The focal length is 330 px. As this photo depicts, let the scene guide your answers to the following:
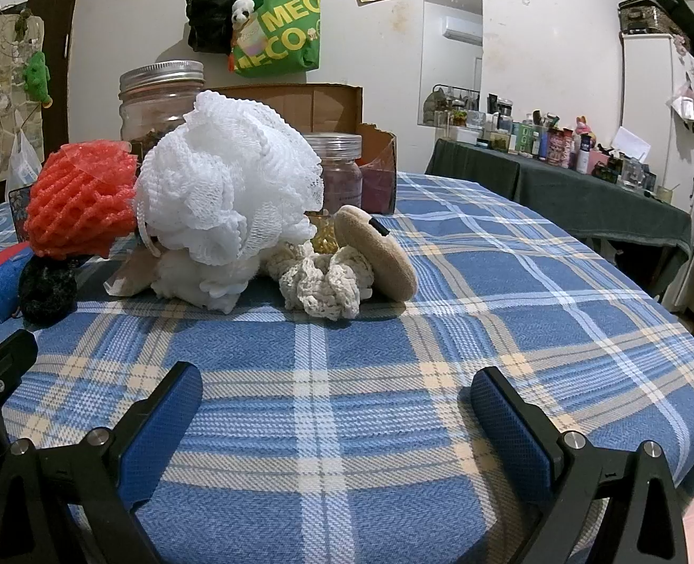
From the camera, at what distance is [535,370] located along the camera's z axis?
119 mm

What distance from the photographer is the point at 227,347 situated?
0.413 ft

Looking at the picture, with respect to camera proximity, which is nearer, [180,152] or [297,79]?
[180,152]

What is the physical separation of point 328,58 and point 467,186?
105.7 cm

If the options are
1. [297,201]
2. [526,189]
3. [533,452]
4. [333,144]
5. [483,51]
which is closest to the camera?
[533,452]

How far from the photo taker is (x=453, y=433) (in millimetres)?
94

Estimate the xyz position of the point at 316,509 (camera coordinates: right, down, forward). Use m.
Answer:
(-0.007, 0.059, 0.070)

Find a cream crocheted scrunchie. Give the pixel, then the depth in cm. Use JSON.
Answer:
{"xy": [322, 282], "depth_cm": 13.9}

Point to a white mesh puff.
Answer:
(227, 187)

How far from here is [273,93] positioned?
0.448 meters

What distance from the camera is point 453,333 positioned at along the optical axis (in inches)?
5.58

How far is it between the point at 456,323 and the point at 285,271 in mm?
86

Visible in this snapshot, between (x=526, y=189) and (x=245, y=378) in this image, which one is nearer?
(x=245, y=378)

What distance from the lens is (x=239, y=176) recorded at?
0.364 feet

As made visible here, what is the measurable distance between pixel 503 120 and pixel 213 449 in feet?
4.590

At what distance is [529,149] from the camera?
121.8 cm

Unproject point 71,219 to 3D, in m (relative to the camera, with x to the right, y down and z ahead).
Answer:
(-0.131, -0.029, 0.113)

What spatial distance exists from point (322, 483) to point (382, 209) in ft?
0.827

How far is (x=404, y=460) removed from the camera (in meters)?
0.086
